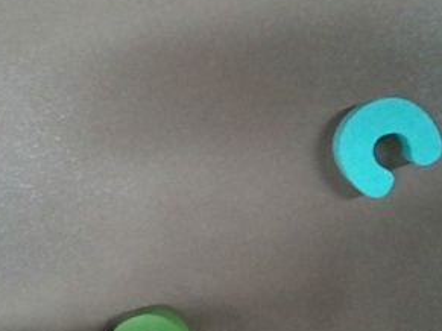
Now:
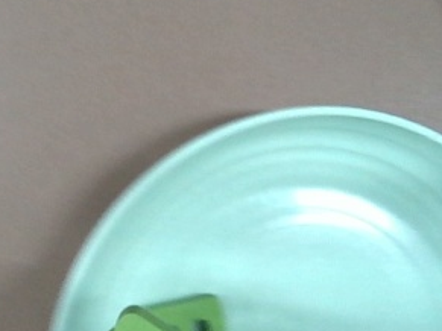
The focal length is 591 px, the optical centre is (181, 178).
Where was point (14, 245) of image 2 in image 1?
out of view
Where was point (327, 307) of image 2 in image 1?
out of view
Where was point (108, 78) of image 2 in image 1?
out of view
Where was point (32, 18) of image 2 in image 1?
out of view
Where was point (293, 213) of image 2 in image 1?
out of view
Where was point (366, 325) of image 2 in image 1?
out of view
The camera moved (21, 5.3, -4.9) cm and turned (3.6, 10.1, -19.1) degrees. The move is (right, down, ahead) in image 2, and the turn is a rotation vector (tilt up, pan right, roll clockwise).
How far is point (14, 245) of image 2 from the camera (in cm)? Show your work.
Same point in image 1: out of view, so can't triangulate
Depth ≈ 22.9 cm
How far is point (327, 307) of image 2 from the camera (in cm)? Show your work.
Same point in image 1: out of view, so can't triangulate
Depth ≈ 23.9 cm
